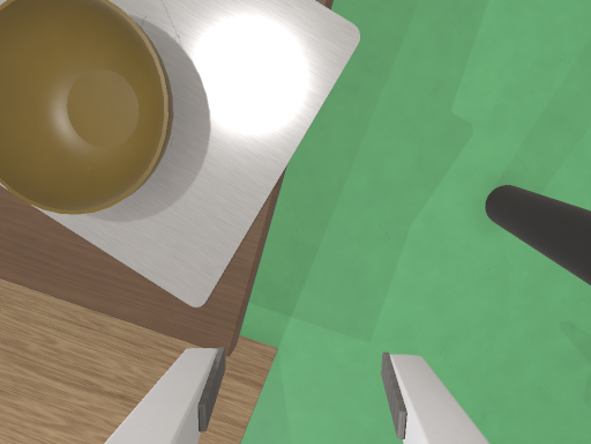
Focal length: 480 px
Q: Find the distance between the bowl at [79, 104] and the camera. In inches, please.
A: Approximately 15.5 in
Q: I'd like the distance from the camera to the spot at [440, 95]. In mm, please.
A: Approximately 1020 mm
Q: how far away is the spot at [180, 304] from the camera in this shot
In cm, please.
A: Approximately 42.1 cm
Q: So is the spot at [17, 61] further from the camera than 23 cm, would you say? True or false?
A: True
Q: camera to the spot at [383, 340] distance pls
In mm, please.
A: Approximately 1134 mm
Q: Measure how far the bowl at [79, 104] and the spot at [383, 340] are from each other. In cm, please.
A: Approximately 91.8 cm
